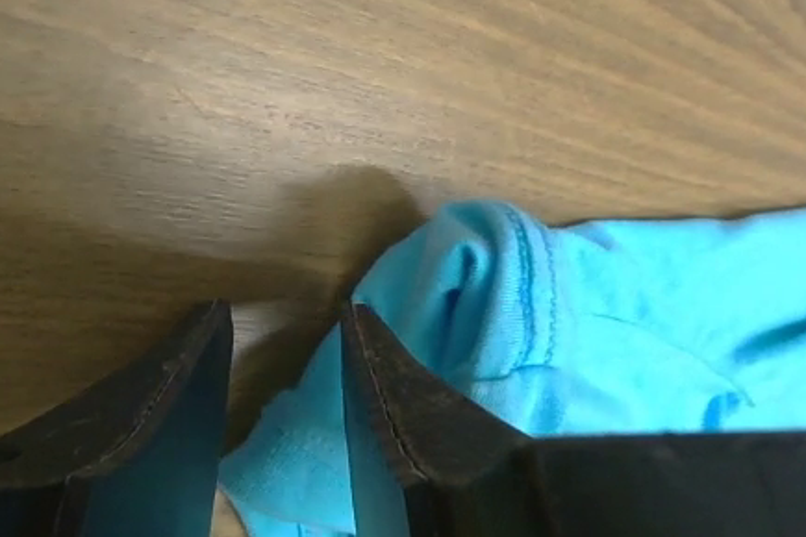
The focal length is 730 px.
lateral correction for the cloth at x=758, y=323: right
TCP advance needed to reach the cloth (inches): 2.5
